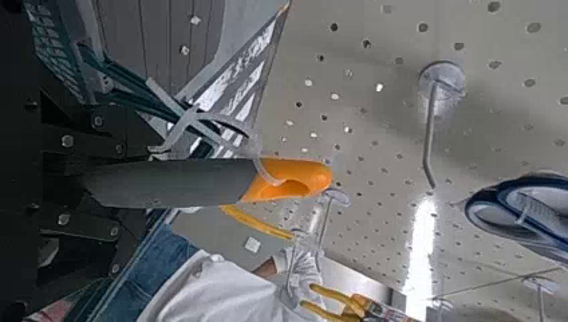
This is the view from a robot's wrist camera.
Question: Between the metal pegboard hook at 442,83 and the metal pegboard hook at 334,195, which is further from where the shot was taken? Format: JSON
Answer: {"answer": "metal pegboard hook at 334,195"}

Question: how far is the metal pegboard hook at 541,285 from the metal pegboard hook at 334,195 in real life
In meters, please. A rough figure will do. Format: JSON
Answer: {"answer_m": 0.29}

